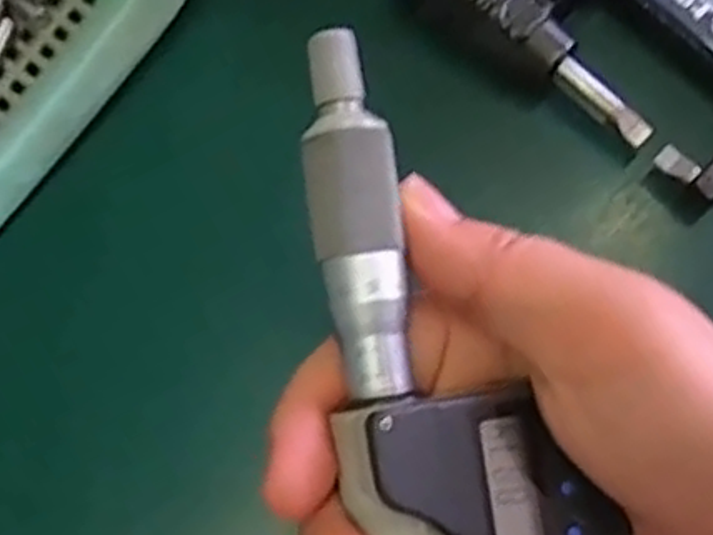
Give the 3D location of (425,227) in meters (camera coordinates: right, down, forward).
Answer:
(0.014, -0.008, 0.195)

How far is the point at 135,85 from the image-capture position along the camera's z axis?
0.29m

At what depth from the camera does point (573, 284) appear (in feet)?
0.60

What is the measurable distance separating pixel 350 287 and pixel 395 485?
0.04m

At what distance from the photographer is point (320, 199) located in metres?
0.19

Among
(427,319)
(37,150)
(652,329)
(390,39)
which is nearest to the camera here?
(652,329)

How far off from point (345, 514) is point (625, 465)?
56 mm

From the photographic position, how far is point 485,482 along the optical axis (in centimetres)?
18.5

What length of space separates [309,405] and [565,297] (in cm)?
5.4

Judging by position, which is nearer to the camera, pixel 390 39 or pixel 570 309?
pixel 570 309

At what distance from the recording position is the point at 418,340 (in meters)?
0.20

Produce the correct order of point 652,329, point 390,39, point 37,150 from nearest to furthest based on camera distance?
point 652,329, point 37,150, point 390,39

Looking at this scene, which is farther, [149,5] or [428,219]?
[149,5]

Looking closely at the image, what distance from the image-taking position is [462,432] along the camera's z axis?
0.604ft

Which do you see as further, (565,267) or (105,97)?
(105,97)

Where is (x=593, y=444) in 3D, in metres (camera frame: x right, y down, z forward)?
(0.046, 0.034, 0.182)

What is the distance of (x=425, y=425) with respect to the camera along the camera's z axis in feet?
0.59

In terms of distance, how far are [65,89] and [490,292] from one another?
0.14m

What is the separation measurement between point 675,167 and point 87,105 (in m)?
0.16

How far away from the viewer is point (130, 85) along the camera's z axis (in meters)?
0.29

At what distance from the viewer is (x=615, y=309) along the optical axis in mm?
179

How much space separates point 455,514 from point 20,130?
16.3cm

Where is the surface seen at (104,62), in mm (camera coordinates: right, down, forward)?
(-68, -55, 274)
